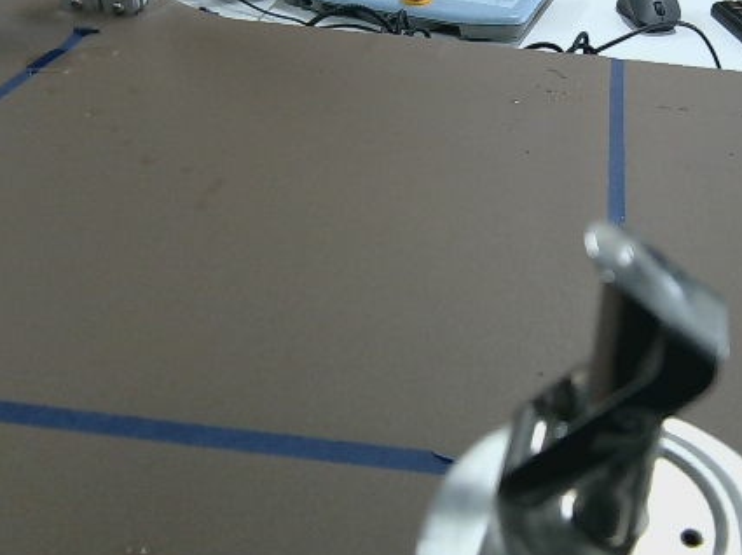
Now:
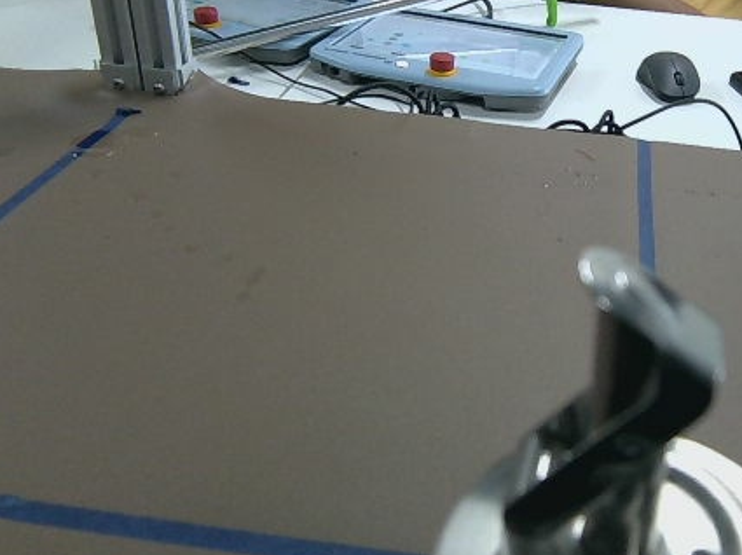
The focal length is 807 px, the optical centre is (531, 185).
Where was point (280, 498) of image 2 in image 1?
[233, 393]
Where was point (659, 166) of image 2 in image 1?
[631, 83]
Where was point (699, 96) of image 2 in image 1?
[678, 23]
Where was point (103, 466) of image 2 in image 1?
[53, 365]
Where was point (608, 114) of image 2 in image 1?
[582, 36]
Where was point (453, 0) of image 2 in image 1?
out of view
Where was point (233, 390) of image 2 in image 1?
[188, 293]
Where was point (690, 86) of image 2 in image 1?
[670, 15]
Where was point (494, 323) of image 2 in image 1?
[459, 230]
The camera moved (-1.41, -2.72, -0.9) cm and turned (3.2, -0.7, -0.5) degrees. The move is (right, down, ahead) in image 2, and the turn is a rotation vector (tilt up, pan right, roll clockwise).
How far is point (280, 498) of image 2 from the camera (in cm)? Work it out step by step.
Match in image 1: (233, 393)
Lens distortion: small
Without the rotation = (233, 393) rotated by (-3.2, 0.7, 0.5) degrees = (237, 438)
Shift in y = 438 - 498 = -60 px
Pixels from centre = 438 - 185 = 253 px
Depth = (focal length * move down - pixels from centre * move ahead) / shift = (807 * (-2.72) - 253 * (-0.9)) / (-60) = (-2195.04 - (-227.7)) / (-60) = -1967.34 / (-60) = 32.8 cm
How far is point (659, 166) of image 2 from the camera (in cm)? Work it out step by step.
Match in image 1: (631, 83)
Lens distortion: small
Without the rotation = (631, 83) rotated by (-3.2, 0.7, 0.5) degrees = (641, 129)
Shift in y = 129 - 166 = -37 px
Pixels from centre = 129 - 185 = -56 px
Depth = (focal length * move down - pixels from centre * move ahead) / shift = (807 * (-2.72) - (-56) * (-0.9)) / (-37) = (-2195.04 - 50.4) / (-37) = -2245.44 / (-37) = 60.7 cm
